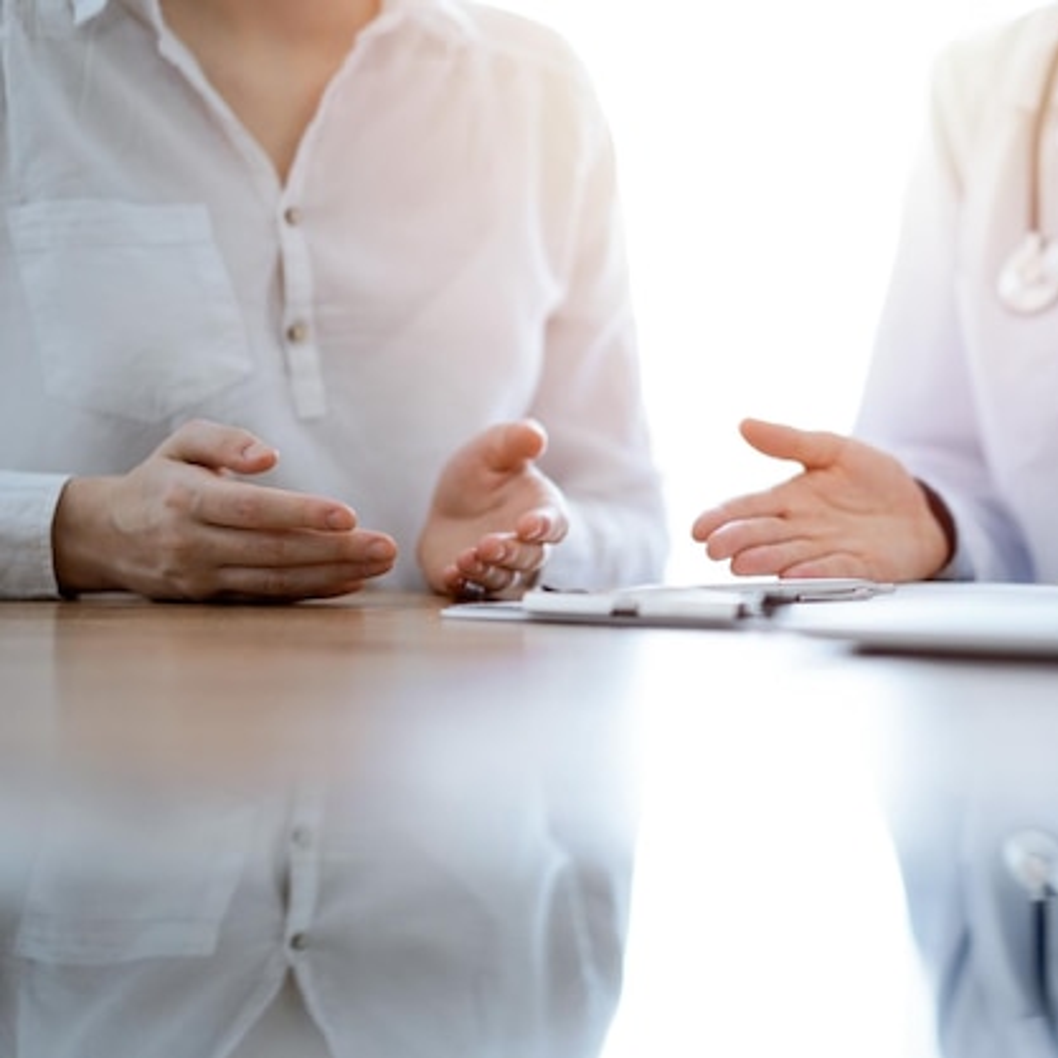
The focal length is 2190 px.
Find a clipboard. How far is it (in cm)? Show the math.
Location: (666, 602)
Opposite edges: (442, 612), (889, 587)
Span in pixels = sqrt((889 - 442)^2 + (612 - 587)^2) = 448 px
Real span ≈ 23.0 cm
Distance from the camera = focal length * real span / span in pixels = 2190 * 23.0 / 448 = 112.4 cm
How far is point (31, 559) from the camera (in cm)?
148.0
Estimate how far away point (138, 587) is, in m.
1.433
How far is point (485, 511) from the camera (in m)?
1.580
